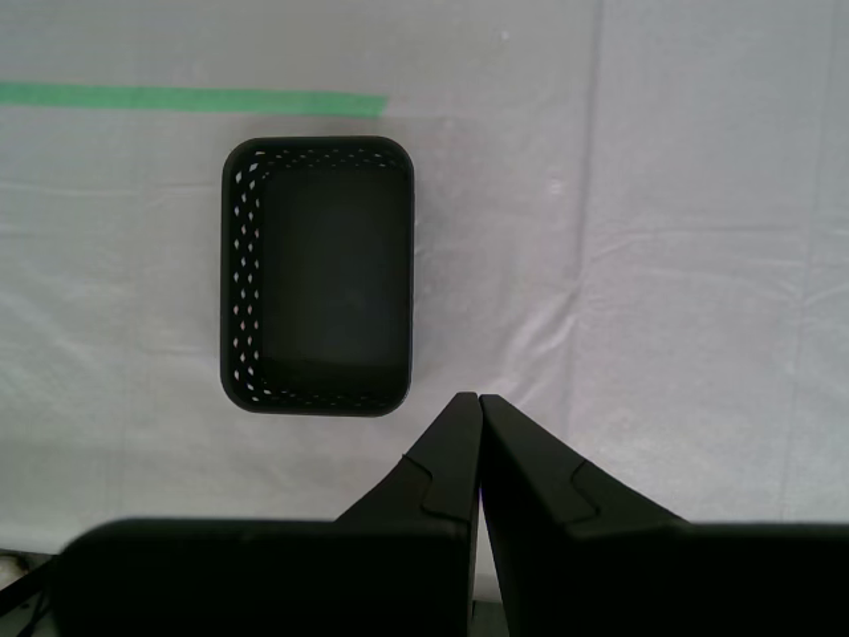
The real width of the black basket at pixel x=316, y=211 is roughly 14.1 centimeters.
